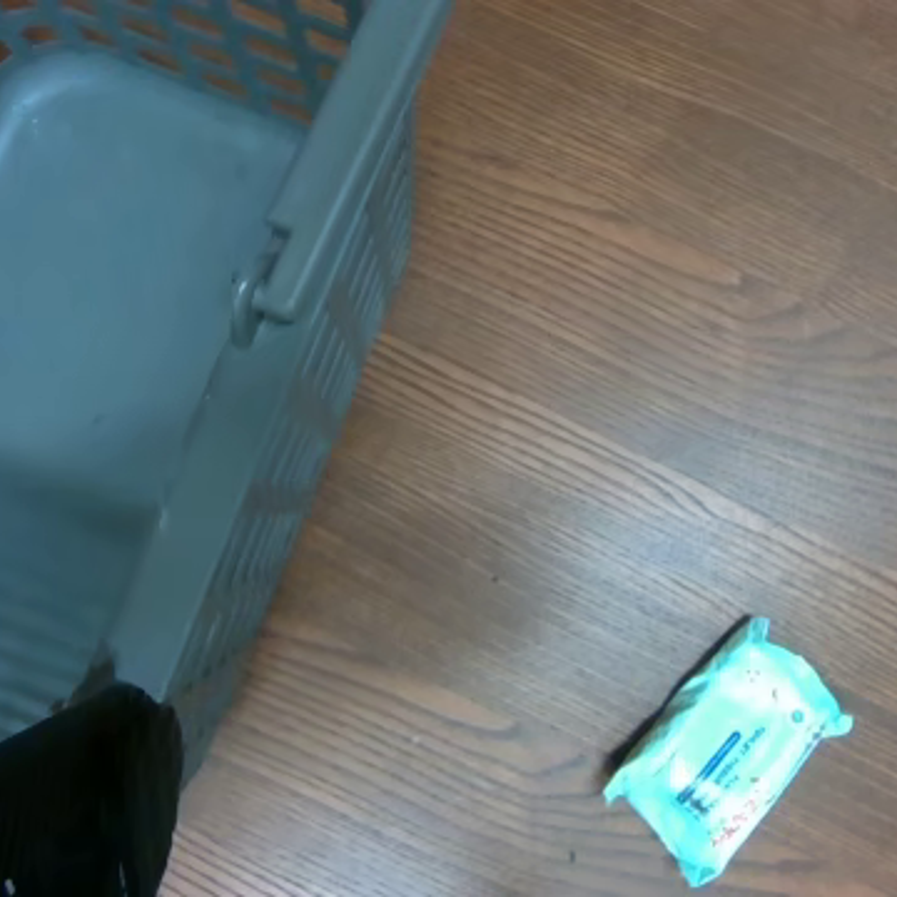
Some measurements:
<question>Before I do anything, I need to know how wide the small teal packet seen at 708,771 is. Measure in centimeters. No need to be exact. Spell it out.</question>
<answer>Seven centimetres.</answer>
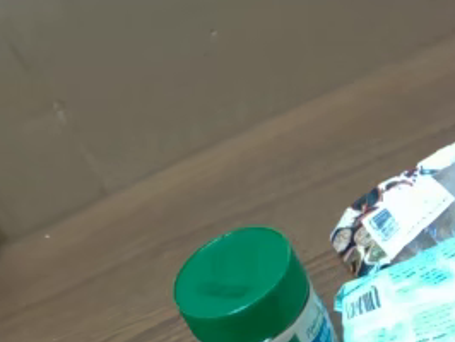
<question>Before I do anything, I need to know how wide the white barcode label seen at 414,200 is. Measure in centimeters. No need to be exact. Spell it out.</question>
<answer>Five centimetres.</answer>
